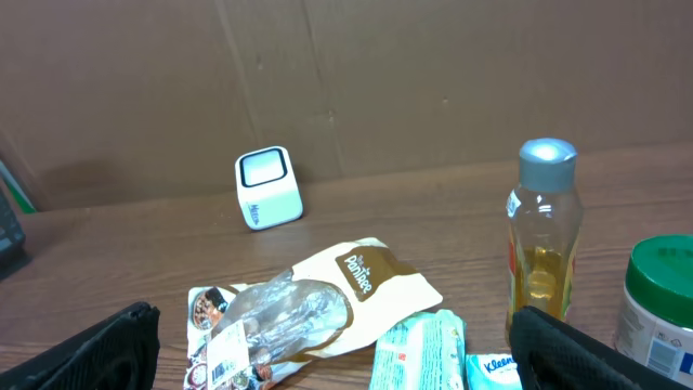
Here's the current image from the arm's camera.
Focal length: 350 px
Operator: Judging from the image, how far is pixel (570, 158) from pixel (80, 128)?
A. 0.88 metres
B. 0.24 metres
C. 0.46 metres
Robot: A
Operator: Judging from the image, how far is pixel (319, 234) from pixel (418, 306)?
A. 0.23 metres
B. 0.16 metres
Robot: A
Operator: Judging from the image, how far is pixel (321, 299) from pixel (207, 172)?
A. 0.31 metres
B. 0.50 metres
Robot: B
